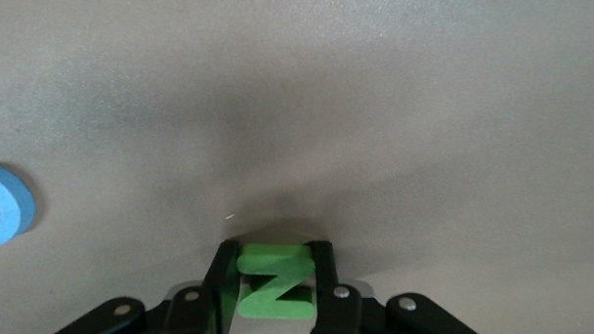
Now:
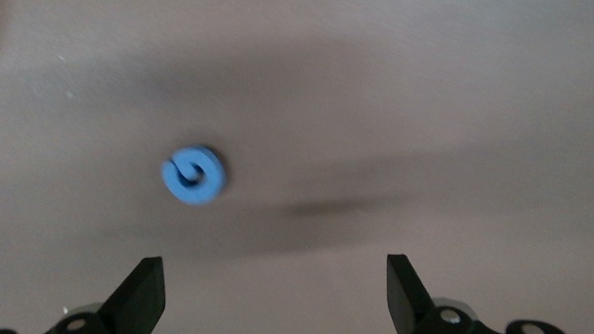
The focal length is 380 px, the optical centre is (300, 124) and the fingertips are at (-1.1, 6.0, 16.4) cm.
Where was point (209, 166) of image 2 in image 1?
[4, 195]
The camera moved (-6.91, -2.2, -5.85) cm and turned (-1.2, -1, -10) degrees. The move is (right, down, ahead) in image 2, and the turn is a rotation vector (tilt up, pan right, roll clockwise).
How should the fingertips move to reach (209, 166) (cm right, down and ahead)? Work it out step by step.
Match in image 1: (4, 195)
Lens distortion: small
Without the rotation = (4, 195) rotated by (1.2, 1, 10) degrees = (8, 135)
Parallax in x = 8 - 209 = -201 px
Pixels from centre = 8 - 300 = -292 px
Depth = (focal length * move right - pixels from centre * move ahead) / parallax = (380 * (-6.91) - (-292) * (-5.85)) / (-201) = (-2625.8 - 1708.2) / (-201) = -4334 / (-201) = 21.6 cm
Right of the camera = (x - centre x) * depth / focal length = (209 - 300) * 21.6 / 380 = -5.2 cm
Down from the camera = (y - centre y) * depth / focal length = (166 - 124) * 21.6 / 380 = 2.4 cm
Offset = (right, down, depth) - fingertips = (-5.2, 2.4, 21.6) - (-1.1, 6.0, 16.4) = (-4.1, -3.6, 5.2) cm
Is that point where the fingertips would close? no
